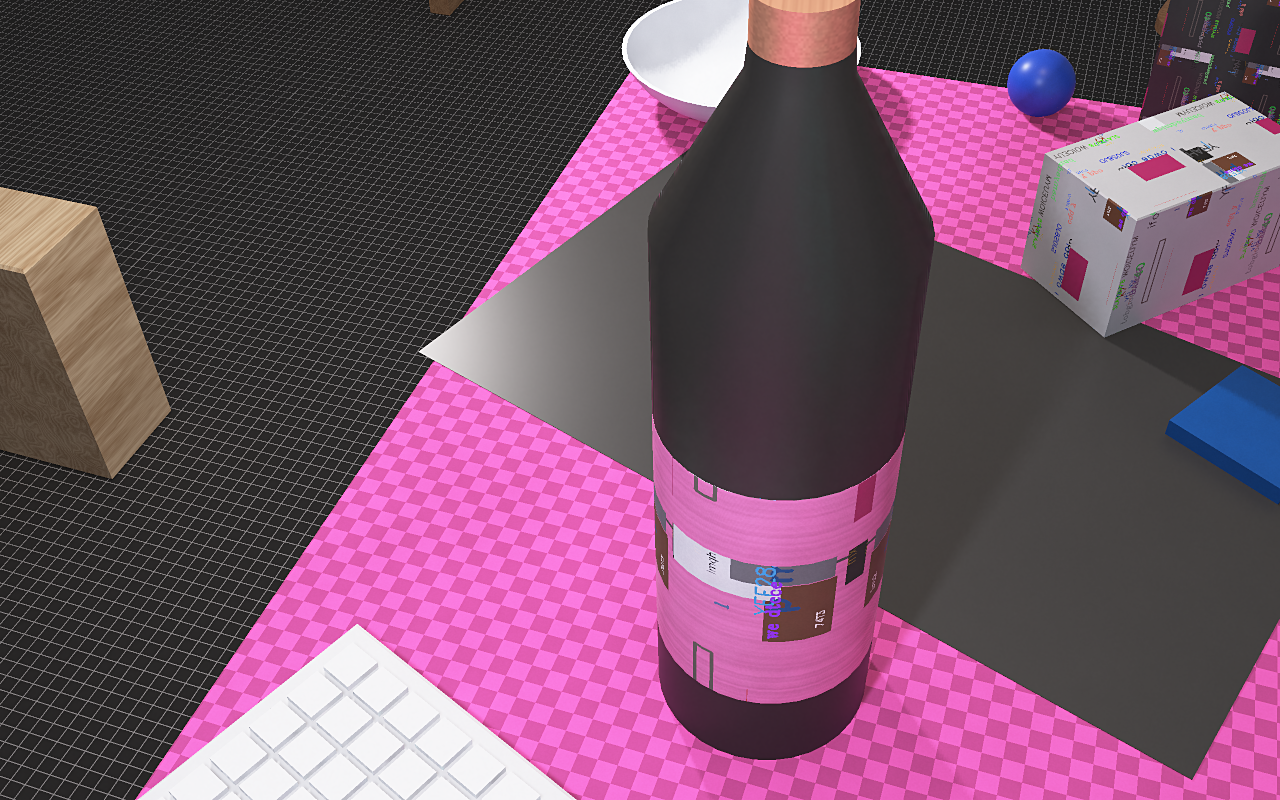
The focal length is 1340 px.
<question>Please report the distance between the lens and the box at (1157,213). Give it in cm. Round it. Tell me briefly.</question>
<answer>The depth is 67 centimeters.</answer>
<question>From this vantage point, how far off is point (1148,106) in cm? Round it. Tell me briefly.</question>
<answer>Looks like 84 centimeters.</answer>
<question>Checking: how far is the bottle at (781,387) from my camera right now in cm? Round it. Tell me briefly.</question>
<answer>Around 40 centimeters.</answer>
